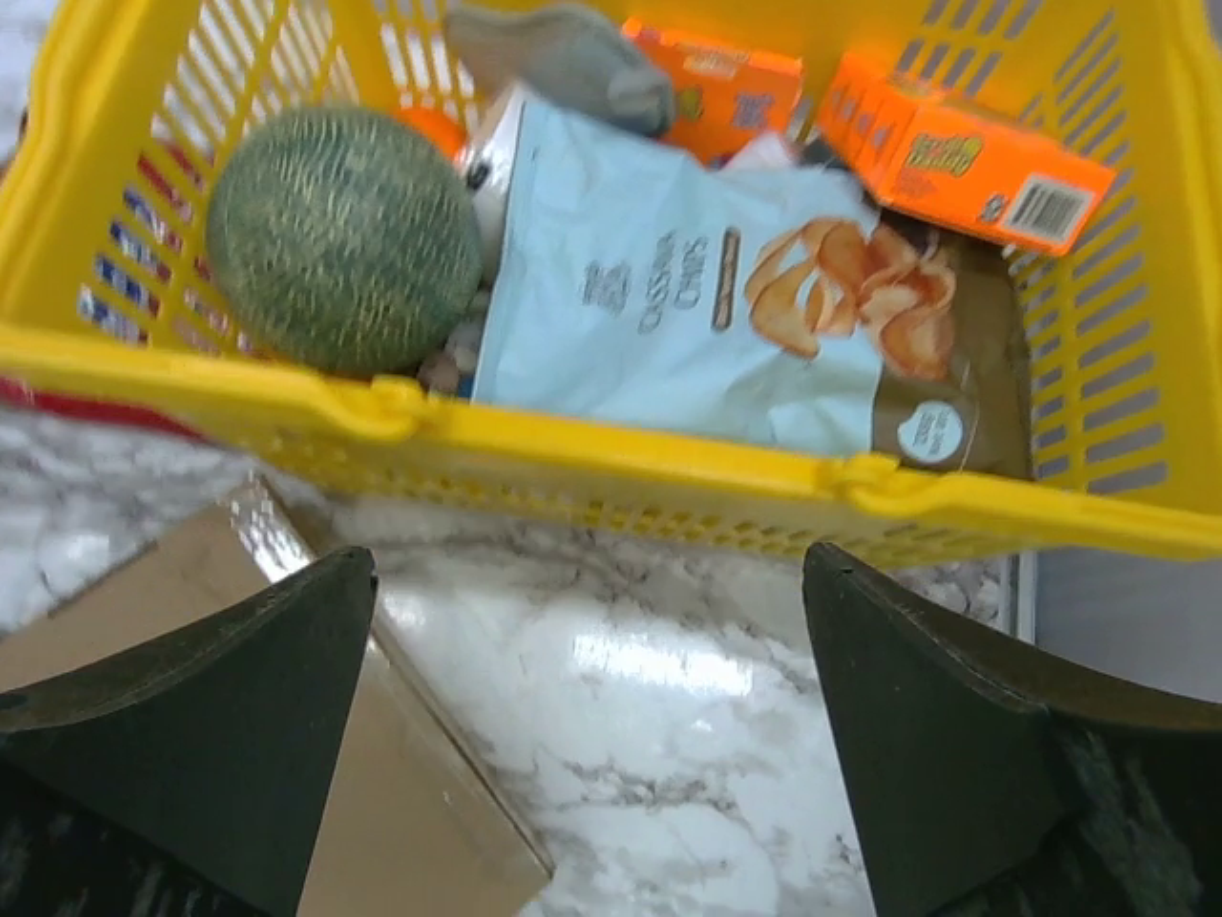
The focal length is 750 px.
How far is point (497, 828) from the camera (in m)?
0.36
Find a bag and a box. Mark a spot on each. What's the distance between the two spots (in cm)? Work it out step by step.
Bag: pixel (749, 306), depth ~ 34.1 cm
Box: pixel (944, 161), depth ~ 34.3 cm
Gap across the image ~ 11.3 cm
Depth gap = 34.3 - 34.1 = 0.2 cm
Distance = sqrt(gap across the image**2 + depth gap**2) = sqrt(11.3**2 + 0.2**2) = 11.3 cm
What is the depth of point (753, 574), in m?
0.47
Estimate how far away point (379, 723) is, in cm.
37.1
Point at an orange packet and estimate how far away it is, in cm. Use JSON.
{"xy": [736, 94], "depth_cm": 41.6}
